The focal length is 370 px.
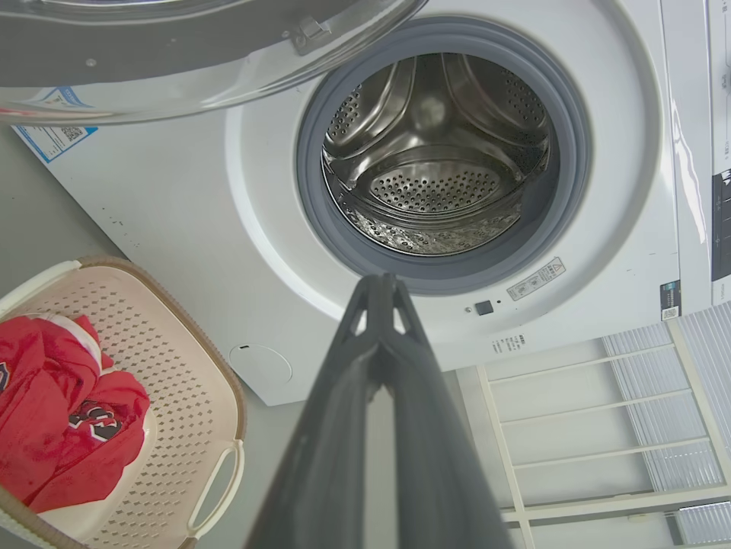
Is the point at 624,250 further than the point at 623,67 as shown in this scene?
Yes

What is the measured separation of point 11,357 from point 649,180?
2.267ft

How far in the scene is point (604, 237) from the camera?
44.8 centimetres

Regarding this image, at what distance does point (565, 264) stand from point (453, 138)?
367 millimetres

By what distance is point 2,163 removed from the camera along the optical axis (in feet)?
1.598

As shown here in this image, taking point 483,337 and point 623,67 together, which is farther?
point 483,337

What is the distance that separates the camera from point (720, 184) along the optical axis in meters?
0.383

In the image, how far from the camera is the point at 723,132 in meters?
0.353

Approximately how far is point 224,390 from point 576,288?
0.499 metres

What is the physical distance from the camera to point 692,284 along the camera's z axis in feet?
1.493

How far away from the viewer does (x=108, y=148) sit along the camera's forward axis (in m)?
0.472

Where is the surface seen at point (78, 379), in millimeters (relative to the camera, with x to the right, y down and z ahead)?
(-321, 117, 432)

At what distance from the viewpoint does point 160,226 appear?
0.532 m

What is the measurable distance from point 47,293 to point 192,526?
29.8 centimetres

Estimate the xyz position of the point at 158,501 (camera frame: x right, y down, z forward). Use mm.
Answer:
(-250, 274, 464)

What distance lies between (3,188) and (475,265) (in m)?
0.626

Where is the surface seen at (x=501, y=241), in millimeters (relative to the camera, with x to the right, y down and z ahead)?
(186, -46, 506)

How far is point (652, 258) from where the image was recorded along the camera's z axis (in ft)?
1.442

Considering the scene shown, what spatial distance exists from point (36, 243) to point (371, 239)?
0.442 meters

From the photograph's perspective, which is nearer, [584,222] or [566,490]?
[584,222]

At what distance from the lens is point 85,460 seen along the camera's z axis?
15.99 inches

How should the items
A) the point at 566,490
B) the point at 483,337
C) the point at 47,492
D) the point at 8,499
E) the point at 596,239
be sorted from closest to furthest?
the point at 8,499, the point at 47,492, the point at 596,239, the point at 483,337, the point at 566,490

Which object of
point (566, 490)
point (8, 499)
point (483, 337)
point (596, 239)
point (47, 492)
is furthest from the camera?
point (566, 490)
